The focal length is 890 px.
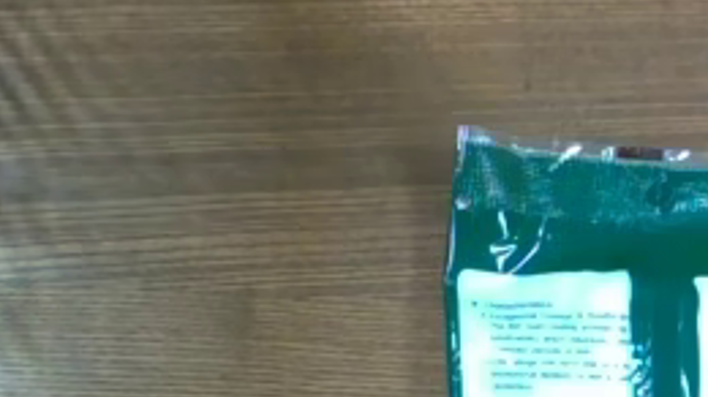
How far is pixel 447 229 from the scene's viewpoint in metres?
0.293

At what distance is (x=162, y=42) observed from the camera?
30.1 cm

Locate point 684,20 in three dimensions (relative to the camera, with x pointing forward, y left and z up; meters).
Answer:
(0.323, -0.114, 0.063)

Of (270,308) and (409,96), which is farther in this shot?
(409,96)

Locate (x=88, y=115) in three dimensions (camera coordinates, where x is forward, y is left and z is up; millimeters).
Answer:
(291, 90, 28)

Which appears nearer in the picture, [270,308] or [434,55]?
[270,308]

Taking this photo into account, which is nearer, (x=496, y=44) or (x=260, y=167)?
(x=260, y=167)

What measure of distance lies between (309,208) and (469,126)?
0.062m

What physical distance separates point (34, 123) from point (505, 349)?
6.65 inches

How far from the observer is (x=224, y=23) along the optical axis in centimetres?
30.6

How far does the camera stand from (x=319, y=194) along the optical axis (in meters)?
0.292

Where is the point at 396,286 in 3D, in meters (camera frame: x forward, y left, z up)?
(0.286, -0.013, -0.028)

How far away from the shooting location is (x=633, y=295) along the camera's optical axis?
27.9 cm

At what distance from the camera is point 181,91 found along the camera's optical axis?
297mm

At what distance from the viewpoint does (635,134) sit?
30.9cm

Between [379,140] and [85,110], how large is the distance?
10.0 centimetres

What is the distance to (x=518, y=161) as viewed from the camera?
0.297 m

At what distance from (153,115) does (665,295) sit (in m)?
0.172

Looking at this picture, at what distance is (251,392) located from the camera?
0.891 ft

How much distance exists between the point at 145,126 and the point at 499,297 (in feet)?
0.418

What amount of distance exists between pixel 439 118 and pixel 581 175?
49mm
